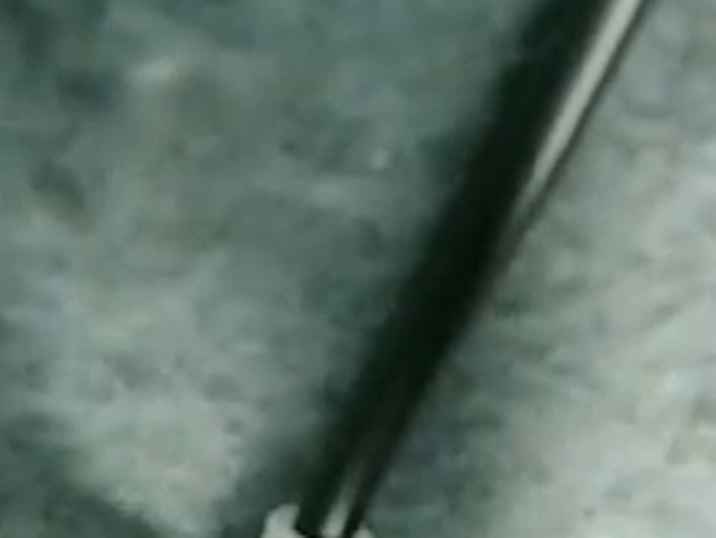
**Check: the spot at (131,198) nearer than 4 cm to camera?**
No.

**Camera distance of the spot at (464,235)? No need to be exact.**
8 cm.

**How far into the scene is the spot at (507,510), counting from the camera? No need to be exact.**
10 cm.

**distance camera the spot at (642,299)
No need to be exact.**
9 cm.

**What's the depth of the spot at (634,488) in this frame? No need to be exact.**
10 cm.

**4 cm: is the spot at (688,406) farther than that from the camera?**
Yes.

